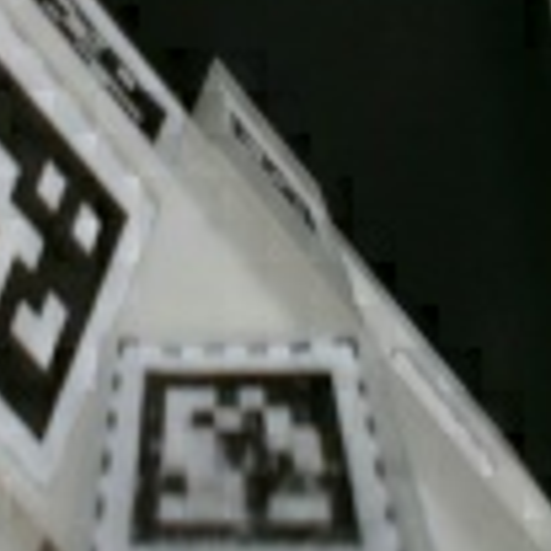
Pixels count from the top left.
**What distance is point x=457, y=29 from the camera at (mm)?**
199

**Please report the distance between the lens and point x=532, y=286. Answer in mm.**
209

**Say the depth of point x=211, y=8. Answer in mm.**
191

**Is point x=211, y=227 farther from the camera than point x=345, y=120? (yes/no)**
no

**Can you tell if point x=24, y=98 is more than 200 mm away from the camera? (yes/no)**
no

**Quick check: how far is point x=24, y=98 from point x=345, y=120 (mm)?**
112

